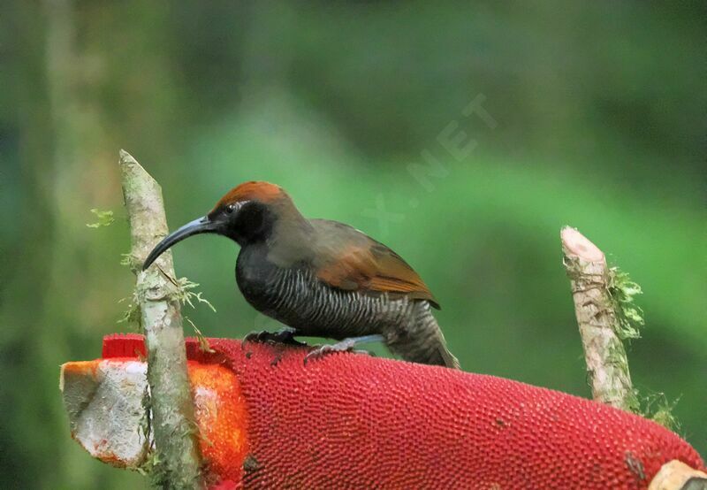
the cut wooden stake at (x=597, y=320) real width (inches) ... 1.2
depth to the cut wooden stake at (x=597, y=320) (inches) ... 45.7
